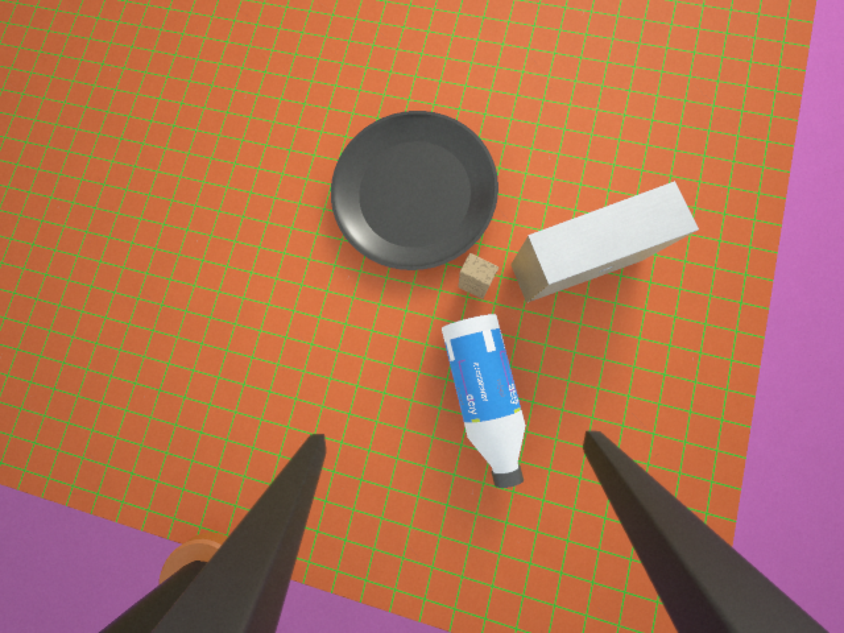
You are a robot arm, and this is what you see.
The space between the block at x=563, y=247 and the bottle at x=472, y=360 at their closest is 4 cm.
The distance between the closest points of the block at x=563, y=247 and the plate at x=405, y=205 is 4 cm.
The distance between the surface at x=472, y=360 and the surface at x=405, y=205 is 21 cm.
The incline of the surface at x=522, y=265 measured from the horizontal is 90 deg.
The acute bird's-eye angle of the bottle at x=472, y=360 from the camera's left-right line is 77 deg.
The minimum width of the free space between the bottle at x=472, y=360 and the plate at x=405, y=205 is 7 cm.
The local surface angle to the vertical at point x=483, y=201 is 64 deg.
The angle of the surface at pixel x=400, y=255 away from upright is 66 deg.
